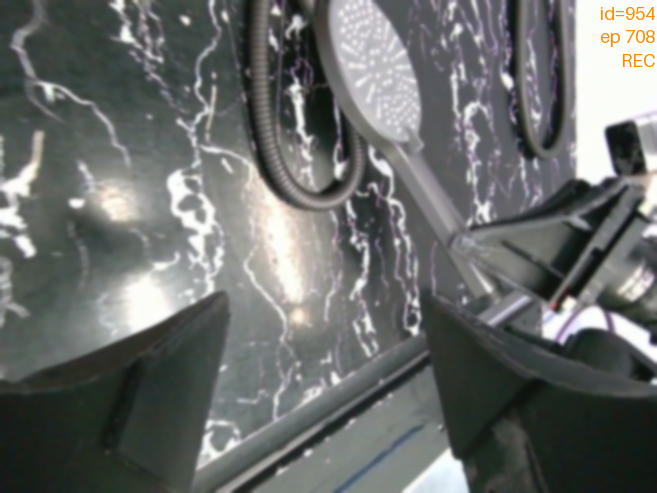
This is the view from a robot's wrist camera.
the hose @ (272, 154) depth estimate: 27.6 cm
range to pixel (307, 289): 31.9 cm
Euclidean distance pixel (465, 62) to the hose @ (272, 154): 25.2 cm
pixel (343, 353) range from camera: 35.2 cm
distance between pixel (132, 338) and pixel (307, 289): 22.4 cm
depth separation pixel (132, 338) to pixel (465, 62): 30.6 cm
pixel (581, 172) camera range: 60.1 cm
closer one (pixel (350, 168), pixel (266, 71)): pixel (266, 71)
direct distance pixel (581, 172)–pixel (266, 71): 54.0 cm
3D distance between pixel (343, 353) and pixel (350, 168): 15.9 cm
